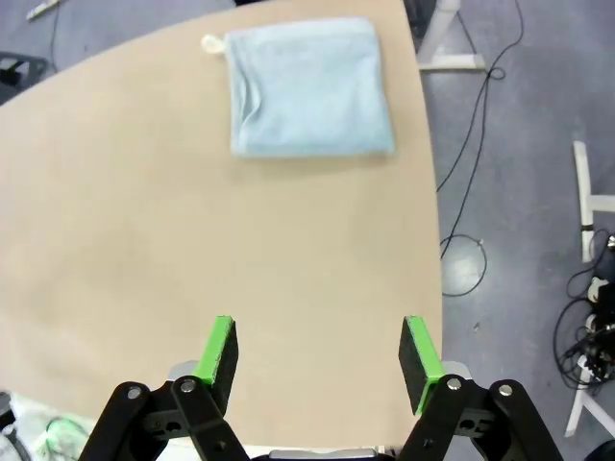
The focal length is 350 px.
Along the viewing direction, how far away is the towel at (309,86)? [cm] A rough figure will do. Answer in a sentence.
The camera is 35 cm from the towel at (309,86).

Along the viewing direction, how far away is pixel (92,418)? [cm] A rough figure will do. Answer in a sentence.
The camera is 47 cm from pixel (92,418).

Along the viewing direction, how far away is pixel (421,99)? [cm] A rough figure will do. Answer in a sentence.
The camera is 36 cm from pixel (421,99).

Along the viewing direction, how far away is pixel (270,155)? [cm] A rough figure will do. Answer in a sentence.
The camera is 37 cm from pixel (270,155).

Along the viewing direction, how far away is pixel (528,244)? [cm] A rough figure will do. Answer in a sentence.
The camera is 118 cm from pixel (528,244).

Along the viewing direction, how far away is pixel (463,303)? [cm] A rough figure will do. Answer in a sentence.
The camera is 124 cm from pixel (463,303).

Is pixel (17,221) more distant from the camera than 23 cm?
yes

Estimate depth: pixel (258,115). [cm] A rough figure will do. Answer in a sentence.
It's about 36 cm away.

